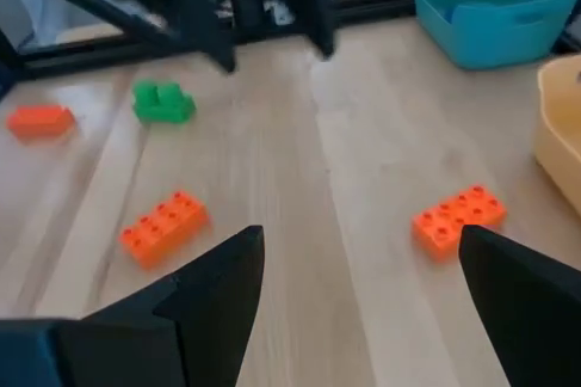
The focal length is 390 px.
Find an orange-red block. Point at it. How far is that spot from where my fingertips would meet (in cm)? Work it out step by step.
Where the fingertips would meet: pixel (363, 239), depth ≈ 10.9 cm
Orange-red block: pixel (473, 207), depth ≈ 28.3 cm
Ahead = object depth - fingertip depth = 28.3 - 10.9 = 17.4 cm
Right of the fingertips ≈ 9.8 cm
Down from the fingertips ≈ 0.6 cm
Distance = √(ahead² + right² + down²) = √(17.4² + 9.8² + 0.6²) = 20.0 cm
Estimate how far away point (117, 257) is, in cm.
30.6
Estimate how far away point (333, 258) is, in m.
0.29
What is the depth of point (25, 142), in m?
0.44
